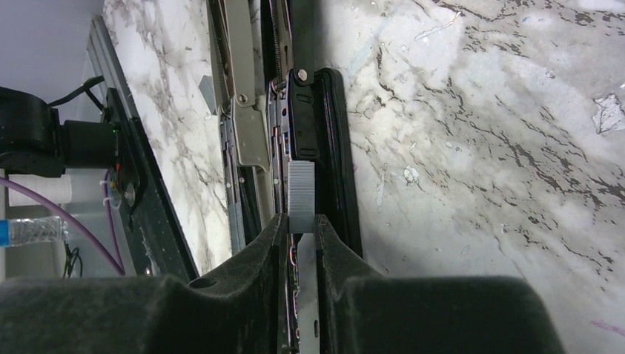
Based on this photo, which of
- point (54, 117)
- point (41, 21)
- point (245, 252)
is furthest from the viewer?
point (41, 21)

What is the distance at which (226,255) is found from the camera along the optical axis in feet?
0.850

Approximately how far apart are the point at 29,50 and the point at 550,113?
2.478ft

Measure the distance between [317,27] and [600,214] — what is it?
0.156m

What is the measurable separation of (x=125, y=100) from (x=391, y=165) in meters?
0.426

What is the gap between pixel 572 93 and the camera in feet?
0.338

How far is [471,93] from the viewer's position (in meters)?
0.125

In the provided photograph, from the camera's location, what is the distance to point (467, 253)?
0.416ft

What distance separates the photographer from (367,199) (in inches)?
6.34

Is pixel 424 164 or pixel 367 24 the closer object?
pixel 424 164

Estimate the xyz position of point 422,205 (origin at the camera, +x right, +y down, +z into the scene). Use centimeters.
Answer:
(4.8, 1.2, 14.0)

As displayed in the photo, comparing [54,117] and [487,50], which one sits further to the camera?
[54,117]

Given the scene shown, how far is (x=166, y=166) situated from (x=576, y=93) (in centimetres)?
34.4

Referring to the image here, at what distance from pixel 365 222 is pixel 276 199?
0.047 meters

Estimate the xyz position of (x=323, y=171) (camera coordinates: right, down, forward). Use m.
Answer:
(0.006, -0.003, 0.164)

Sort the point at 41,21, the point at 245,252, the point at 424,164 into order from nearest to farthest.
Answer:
the point at 245,252
the point at 424,164
the point at 41,21

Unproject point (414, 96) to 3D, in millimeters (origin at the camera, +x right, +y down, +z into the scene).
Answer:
(45, -35, 142)

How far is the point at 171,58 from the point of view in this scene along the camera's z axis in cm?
33.2

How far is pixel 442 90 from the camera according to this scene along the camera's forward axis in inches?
5.25

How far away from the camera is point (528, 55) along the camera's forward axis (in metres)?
0.112

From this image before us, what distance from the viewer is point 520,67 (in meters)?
0.113

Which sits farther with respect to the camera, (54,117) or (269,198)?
(54,117)
